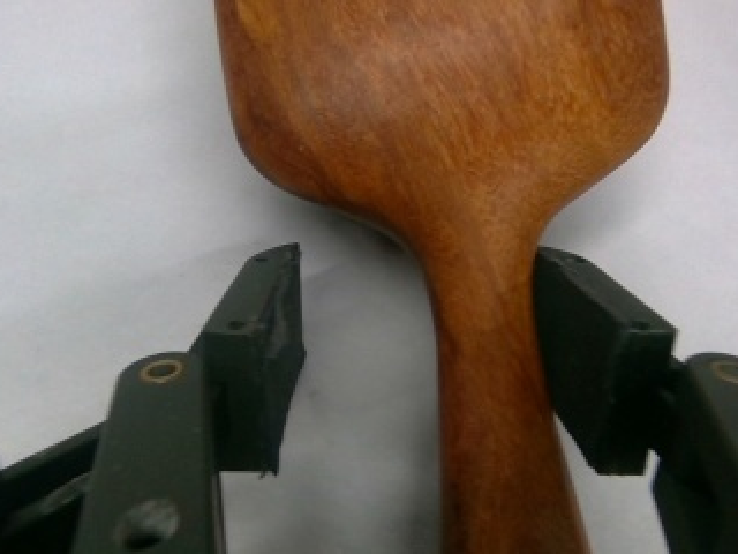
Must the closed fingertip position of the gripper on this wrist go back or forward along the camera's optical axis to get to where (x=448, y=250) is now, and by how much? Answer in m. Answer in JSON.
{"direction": "back", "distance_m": 0.032}

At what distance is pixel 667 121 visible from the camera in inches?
5.06

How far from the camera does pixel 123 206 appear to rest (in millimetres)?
122

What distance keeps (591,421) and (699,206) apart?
8.0 centimetres

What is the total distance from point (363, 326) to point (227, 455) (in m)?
0.047

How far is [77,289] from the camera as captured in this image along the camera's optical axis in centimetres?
11.7

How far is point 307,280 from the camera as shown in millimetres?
117

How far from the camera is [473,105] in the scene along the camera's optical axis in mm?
78

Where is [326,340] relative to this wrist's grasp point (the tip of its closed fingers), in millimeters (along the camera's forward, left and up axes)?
(2, 18, -12)

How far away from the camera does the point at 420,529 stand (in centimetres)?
10.3

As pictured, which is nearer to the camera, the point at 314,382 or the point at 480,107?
the point at 480,107

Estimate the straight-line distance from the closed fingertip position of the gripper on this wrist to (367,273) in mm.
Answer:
11

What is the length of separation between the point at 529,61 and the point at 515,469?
63 millimetres

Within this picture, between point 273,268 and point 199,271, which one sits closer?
point 273,268

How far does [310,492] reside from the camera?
0.106 metres

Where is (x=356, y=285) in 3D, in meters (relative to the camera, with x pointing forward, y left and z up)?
(0.117, 0.003, -0.002)

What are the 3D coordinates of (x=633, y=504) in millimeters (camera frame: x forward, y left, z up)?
(103, -54, -47)

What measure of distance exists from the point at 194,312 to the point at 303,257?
28 mm

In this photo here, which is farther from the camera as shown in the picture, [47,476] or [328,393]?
[328,393]

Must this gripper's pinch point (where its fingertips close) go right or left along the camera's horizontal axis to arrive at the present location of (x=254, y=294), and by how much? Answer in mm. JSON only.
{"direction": "left", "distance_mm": 27}

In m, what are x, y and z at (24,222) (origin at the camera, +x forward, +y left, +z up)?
(0.121, 0.085, 0.013)

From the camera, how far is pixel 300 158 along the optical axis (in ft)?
0.264

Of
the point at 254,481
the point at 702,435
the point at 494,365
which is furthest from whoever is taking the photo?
the point at 254,481

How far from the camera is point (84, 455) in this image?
2.49 inches

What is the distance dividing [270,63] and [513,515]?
0.260 ft

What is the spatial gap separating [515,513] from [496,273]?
1.42 inches

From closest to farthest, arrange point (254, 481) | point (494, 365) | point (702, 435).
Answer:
point (702, 435) < point (494, 365) < point (254, 481)
